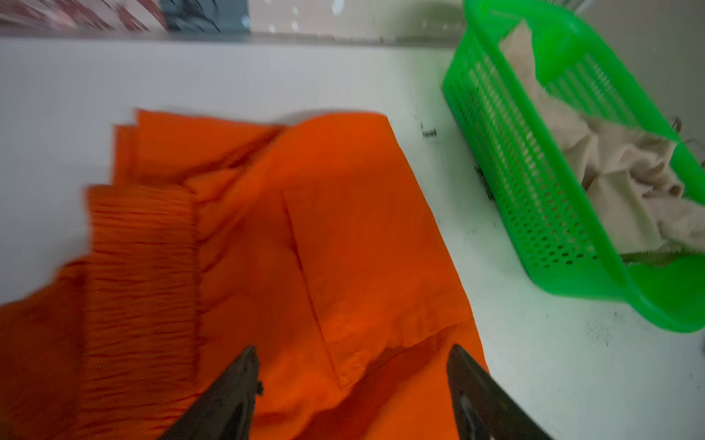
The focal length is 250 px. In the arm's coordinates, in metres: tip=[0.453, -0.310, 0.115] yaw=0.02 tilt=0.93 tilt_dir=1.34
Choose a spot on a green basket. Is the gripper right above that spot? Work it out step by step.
Green basket: at (571, 261)
Going straight down, the gripper lands at: (309, 347)
Error right in the image ≈ 0.235 m
Error up in the image ≈ 0.063 m
Image right, in the arm's axes = (cos(yaw), sin(yaw)) = (cos(0.02), sin(0.02)) = (1.000, 0.020)
Image up, in the arm's axes = (-sin(yaw), cos(yaw)) = (-0.020, 1.000)
Move = error right × image right + error up × image up = 0.235 × (1.000, 0.020) + 0.063 × (-0.020, 1.000) = (0.234, 0.068) m
Goal = tip + move = (0.453, -0.310) + (0.234, 0.068) = (0.687, -0.242) m
Distance to move = √(0.234² + 0.068²) = 0.244 m
Lined up (within 0.02 m)? 0.244 ≥ 0.02, so no
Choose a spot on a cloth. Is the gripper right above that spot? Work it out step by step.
Cloth: at (265, 235)
Going straight down, the gripper lands at: (309, 347)
Error right in the image ≈ -0.038 m
Error up in the image ≈ 0.072 m
Image right, in the arm's axes = (cos(yaw), sin(yaw)) = (cos(0.02), sin(0.02)) = (1.000, 0.020)
Image up, in the arm's axes = (-sin(yaw), cos(yaw)) = (-0.020, 1.000)
Move = error right × image right + error up × image up = -0.038 × (1.000, 0.020) + 0.072 × (-0.020, 1.000) = (-0.039, 0.071) m
Goal = tip + move = (0.453, -0.310) + (-0.039, 0.071) = (0.414, -0.239) m
Distance to move = √((-0.039)² + 0.071²) = 0.081 m
Lined up (within 0.02 m)? 0.081 ≥ 0.02, so no
